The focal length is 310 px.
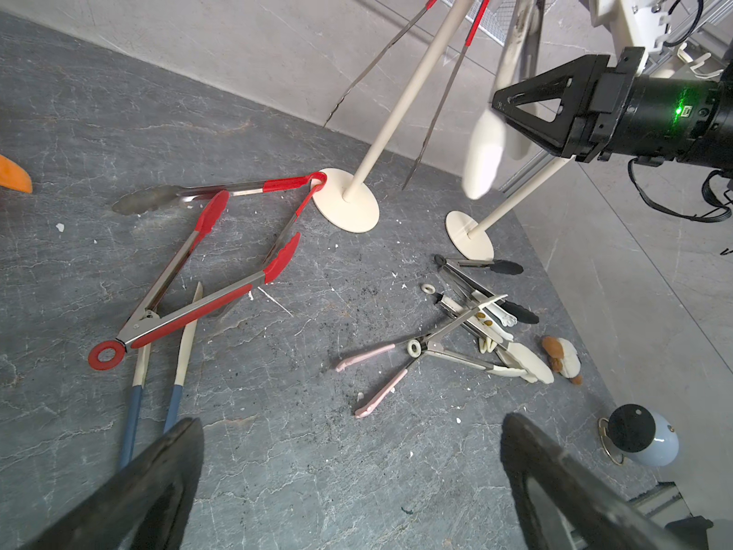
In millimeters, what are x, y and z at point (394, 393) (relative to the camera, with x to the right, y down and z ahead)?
(36, 149, 423)

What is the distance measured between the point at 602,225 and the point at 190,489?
947 mm

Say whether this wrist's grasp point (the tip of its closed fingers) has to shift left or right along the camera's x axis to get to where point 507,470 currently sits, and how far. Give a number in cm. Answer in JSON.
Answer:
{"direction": "right", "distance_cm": 4.7}

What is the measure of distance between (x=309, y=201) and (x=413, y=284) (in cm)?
22.4

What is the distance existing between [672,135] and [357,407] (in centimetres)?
38.2

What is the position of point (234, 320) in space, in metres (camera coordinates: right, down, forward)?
(-0.157, 0.050, 0.359)

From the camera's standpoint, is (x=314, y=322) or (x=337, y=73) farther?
(x=337, y=73)

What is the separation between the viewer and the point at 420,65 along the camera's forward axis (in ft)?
1.26

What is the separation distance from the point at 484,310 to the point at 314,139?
1.503 feet

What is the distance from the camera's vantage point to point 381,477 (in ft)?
1.19

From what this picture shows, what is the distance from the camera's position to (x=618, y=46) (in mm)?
272

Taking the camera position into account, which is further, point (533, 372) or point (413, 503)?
point (533, 372)

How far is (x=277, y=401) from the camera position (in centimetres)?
34.2

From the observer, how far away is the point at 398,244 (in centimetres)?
57.4

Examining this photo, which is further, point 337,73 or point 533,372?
point 337,73

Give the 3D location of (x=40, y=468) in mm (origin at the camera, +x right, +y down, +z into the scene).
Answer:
(-254, 141, 232)

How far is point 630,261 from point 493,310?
0.38 m

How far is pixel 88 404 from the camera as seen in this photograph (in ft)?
0.86

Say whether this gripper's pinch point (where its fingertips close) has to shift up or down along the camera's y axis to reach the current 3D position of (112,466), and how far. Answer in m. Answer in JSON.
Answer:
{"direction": "down", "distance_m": 0.103}

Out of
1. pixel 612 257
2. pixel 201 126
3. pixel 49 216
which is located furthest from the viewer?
pixel 612 257

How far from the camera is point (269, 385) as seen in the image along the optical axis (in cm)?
34.6

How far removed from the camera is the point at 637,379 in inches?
27.73

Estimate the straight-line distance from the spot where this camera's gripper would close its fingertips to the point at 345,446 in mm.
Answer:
295

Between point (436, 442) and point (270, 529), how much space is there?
0.735 feet

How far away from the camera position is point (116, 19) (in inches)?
17.23

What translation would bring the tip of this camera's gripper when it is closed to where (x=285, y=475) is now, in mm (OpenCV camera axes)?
(-78, 142, 217)

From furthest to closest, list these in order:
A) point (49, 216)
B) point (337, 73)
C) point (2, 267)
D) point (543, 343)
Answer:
point (543, 343) > point (337, 73) > point (49, 216) > point (2, 267)
